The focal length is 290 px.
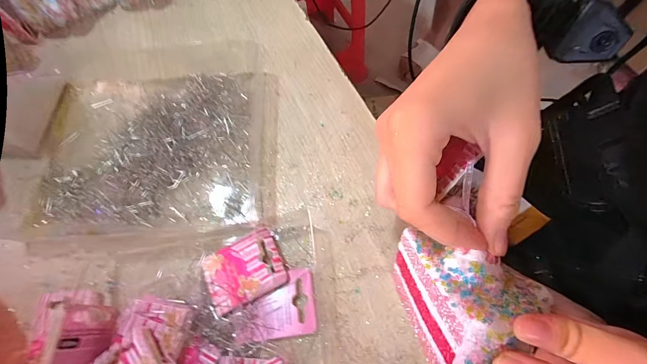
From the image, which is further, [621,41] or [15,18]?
[15,18]

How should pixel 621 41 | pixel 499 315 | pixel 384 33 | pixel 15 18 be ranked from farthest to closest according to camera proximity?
pixel 384 33 > pixel 15 18 > pixel 621 41 > pixel 499 315

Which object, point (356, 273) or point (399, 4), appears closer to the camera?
point (356, 273)

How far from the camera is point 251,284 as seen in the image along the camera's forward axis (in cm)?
21.2

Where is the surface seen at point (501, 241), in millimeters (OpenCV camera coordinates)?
(88, 30, 146)

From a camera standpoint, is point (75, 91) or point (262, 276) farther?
point (75, 91)

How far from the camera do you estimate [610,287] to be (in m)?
0.270

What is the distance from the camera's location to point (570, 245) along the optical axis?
286 millimetres

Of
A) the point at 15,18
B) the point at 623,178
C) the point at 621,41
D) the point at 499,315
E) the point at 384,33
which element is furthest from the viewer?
the point at 384,33

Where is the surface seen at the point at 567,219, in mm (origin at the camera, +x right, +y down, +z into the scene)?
(240, 37, 289)

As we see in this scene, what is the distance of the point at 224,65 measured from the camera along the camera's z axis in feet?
0.998

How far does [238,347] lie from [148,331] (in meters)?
0.063

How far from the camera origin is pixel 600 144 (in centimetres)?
28.7

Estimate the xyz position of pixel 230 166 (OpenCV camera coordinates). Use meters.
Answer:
(-0.082, -0.013, 0.259)

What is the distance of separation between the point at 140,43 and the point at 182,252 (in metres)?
0.235

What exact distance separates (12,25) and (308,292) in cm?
40.5

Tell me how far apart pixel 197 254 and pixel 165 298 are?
37mm

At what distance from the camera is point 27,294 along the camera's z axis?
23.3 centimetres

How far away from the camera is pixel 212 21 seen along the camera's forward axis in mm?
330

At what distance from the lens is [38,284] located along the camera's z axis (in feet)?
0.772

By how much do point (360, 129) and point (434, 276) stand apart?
15.1cm

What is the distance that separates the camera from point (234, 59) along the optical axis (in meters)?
0.307

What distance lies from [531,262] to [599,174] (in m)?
0.106
